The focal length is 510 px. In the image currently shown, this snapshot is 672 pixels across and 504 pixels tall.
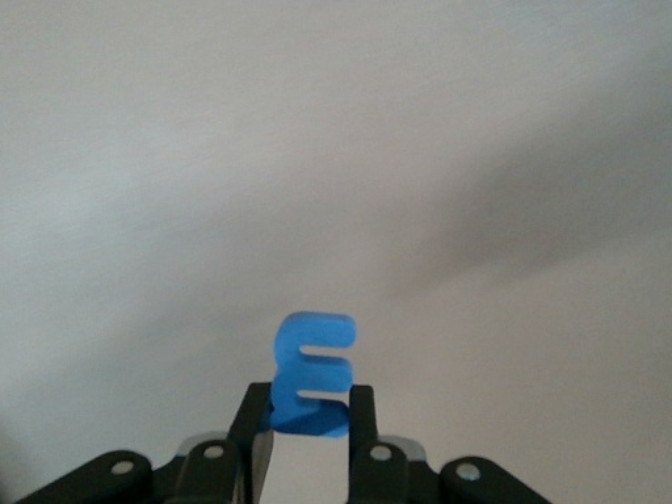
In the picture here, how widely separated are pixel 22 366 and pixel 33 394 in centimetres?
1.7

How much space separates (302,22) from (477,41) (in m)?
0.072

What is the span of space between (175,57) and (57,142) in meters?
0.071

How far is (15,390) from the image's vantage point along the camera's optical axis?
0.930 ft

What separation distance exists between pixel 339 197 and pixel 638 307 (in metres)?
0.145

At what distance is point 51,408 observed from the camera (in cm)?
28.5

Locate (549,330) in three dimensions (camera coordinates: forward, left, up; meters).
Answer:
(0.237, -0.100, -0.036)

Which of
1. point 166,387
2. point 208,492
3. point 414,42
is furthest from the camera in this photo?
point 166,387

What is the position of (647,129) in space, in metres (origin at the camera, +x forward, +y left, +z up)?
(0.205, -0.128, 0.050)

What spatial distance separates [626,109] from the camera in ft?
0.666

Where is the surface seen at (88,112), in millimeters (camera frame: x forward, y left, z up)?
(229, 112, 64)

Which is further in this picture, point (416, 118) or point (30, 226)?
point (30, 226)

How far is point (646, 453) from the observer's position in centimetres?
25.2

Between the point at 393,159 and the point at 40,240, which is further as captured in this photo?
the point at 40,240

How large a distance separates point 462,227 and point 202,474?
6.12 inches

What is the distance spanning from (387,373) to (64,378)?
174 millimetres

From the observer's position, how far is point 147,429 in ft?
0.924

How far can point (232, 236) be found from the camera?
240mm

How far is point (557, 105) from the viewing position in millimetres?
206

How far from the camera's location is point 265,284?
246 millimetres

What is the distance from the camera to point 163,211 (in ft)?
0.787

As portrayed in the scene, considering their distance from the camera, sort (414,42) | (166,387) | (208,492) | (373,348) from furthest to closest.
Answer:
(166,387), (373,348), (414,42), (208,492)

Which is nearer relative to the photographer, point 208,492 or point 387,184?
point 208,492
